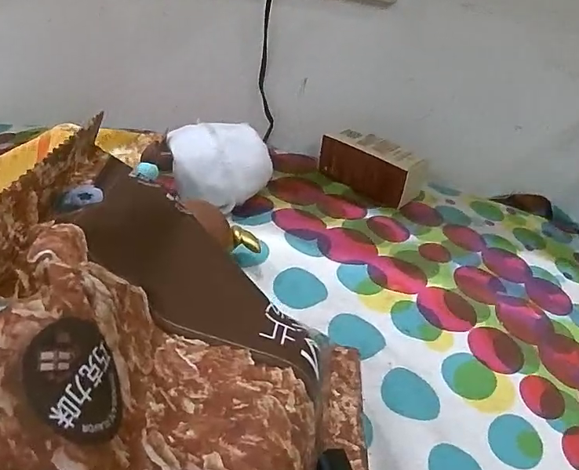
- distance camera the point at (55, 23)
- approximately 32.7 centimetres
- Let me know whether the point at (489, 218) is farther from the camera than 50 centimetres.
- no
- In this image, which is closer: the point at (526, 179) or the point at (454, 312)?
- the point at (454, 312)
- Which is closest to the camera between the point at (461, 458) and the point at (297, 432)?
- the point at (297, 432)
- Give the depth of the point at (347, 189) relative to the camera.
- approximately 30.2 centimetres
- dist the point at (347, 189) to the point at (526, 179)?
- approximately 13.3 centimetres
- Distance between the point at (489, 218) and the point at (454, 312) please
- approximately 11.0 centimetres
